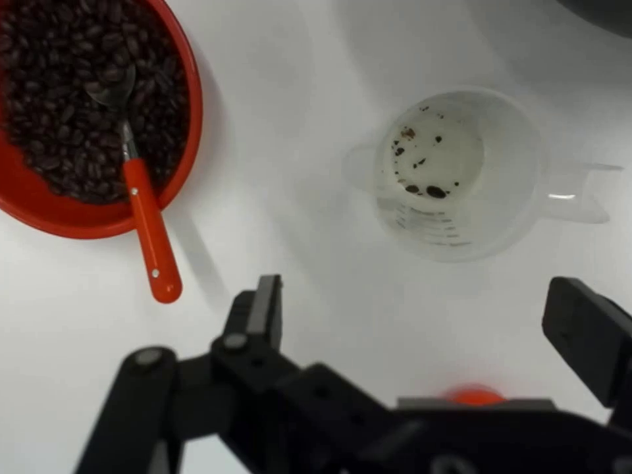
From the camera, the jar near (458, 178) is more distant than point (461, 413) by 206 mm.
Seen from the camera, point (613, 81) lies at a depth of 275 mm.
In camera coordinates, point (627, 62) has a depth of 271 mm.
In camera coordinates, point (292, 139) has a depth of 312 mm.
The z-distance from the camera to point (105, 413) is 93 mm.
